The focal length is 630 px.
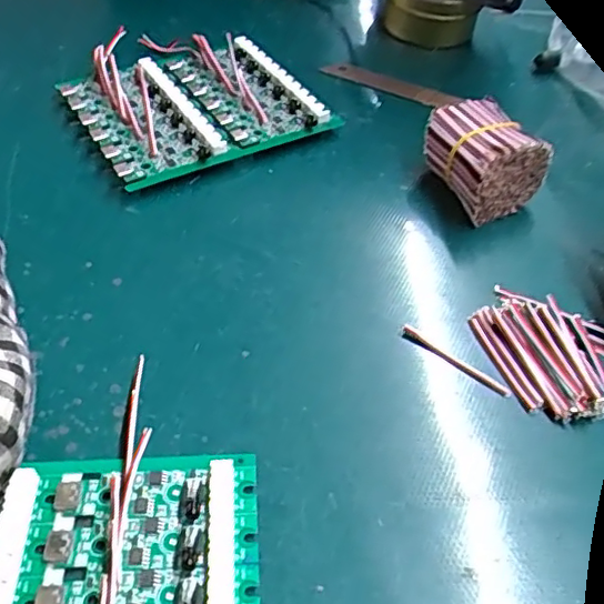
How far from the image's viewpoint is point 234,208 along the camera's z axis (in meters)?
0.309

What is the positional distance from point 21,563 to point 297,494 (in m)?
0.086

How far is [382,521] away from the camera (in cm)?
20.7

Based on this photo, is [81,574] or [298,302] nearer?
[81,574]

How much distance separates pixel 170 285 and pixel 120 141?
0.094 meters

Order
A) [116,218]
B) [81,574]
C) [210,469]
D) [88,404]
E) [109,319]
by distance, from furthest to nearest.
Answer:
[116,218] → [109,319] → [88,404] → [210,469] → [81,574]

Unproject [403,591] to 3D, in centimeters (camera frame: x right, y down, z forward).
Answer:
(3.1, 8.8, 19.1)

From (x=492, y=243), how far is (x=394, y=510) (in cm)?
14.5

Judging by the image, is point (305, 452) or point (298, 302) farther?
point (298, 302)

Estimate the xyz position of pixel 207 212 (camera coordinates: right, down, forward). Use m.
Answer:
(-0.046, -0.043, 0.307)

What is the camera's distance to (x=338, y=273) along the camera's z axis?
0.281 metres

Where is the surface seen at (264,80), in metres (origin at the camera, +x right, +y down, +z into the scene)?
(-0.021, -0.125, 0.357)

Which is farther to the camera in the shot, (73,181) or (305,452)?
(73,181)

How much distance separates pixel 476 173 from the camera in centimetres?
28.4

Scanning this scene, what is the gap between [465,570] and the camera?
197mm

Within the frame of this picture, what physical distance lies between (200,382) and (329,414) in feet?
0.165

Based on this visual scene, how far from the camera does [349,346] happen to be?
0.252 m

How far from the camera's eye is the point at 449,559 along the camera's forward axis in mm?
198

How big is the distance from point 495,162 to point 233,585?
0.671 feet

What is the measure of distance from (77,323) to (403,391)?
13.2cm

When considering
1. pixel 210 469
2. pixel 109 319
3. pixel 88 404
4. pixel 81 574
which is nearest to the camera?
pixel 81 574

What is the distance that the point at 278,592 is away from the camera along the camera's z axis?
190mm

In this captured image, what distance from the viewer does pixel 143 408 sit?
0.228m
